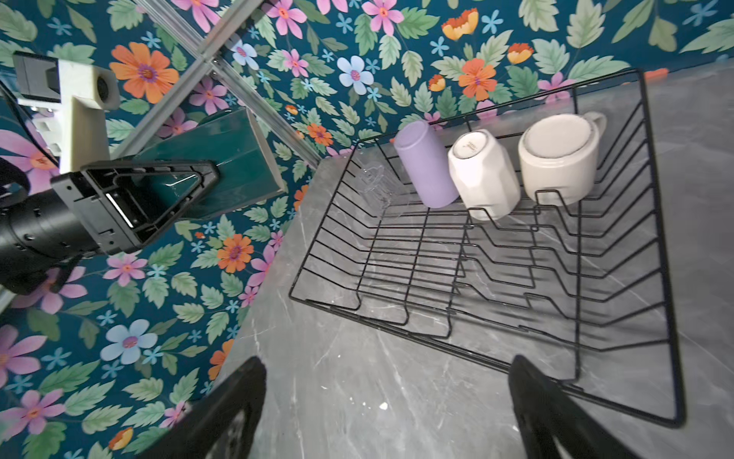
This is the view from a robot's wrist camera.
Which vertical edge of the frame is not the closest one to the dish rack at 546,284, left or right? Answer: left
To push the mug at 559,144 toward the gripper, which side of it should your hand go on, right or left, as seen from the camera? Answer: right
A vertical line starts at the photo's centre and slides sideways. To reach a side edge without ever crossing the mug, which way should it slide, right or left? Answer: left
